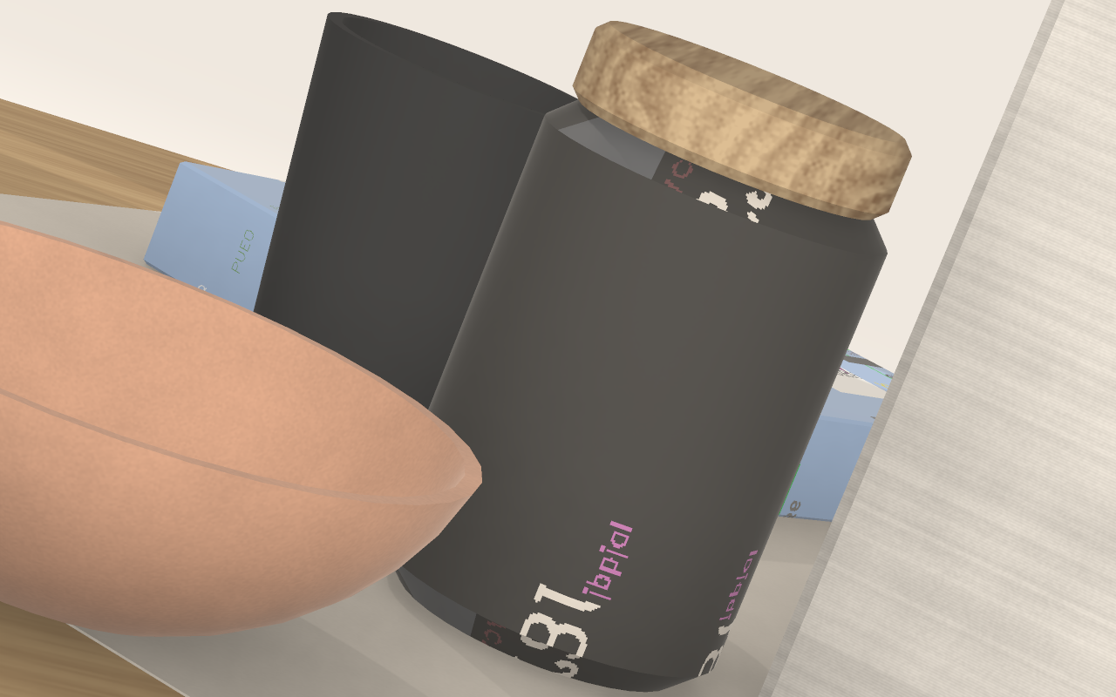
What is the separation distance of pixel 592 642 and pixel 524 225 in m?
0.07

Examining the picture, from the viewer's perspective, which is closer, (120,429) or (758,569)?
(120,429)

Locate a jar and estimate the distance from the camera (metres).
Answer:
(652,357), 0.604 metres

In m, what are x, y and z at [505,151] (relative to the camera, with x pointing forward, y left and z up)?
(0.693, 0.011, 0.039)

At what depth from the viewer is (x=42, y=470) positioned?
1.649 ft

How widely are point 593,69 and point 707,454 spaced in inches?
2.81

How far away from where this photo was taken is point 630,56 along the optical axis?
1.995 feet

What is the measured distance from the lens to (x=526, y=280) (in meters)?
0.61

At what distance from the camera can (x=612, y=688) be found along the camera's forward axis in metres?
0.63

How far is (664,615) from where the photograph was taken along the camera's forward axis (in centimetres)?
61.8

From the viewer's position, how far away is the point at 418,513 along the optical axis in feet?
1.75

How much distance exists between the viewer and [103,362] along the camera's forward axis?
61.3cm

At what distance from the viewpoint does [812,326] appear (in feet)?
2.01

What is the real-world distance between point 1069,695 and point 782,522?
0.19m

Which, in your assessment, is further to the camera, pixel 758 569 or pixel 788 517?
pixel 788 517

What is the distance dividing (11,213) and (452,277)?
0.531ft

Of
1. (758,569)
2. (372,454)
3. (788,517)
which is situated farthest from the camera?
(788,517)

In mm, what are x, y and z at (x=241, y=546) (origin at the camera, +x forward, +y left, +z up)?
(515, 47, -29)
